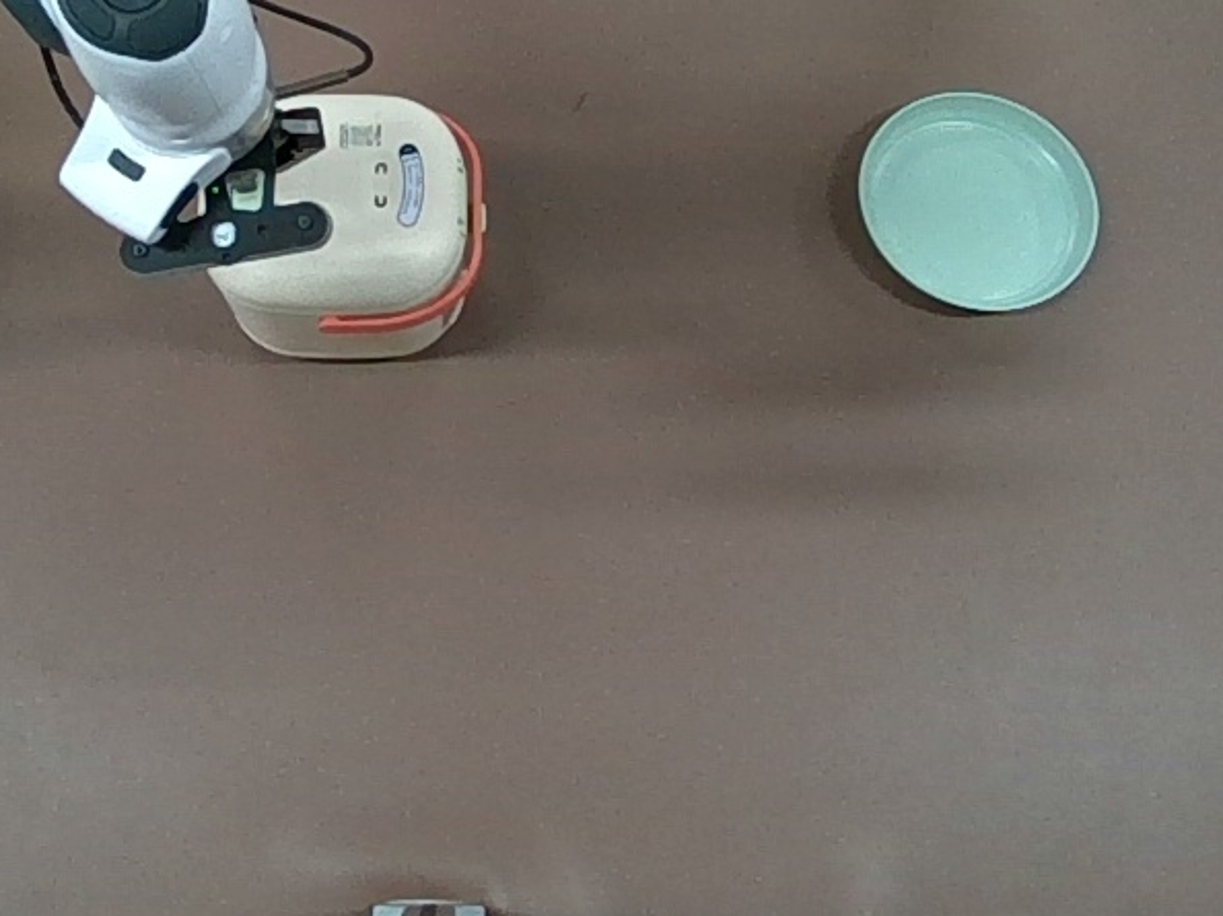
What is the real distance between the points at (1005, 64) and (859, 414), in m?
0.359
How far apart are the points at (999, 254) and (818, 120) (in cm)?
18.6
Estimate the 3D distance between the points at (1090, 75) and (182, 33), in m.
0.929
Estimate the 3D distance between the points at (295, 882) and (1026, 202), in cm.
80.0
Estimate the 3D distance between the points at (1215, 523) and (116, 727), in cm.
86.3
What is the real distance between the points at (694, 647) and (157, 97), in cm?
63.9
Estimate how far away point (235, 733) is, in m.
1.017
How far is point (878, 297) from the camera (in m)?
1.126
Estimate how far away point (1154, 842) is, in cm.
97.5
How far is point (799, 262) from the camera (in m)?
1.142
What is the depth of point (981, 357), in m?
1.104
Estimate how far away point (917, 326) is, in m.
1.112
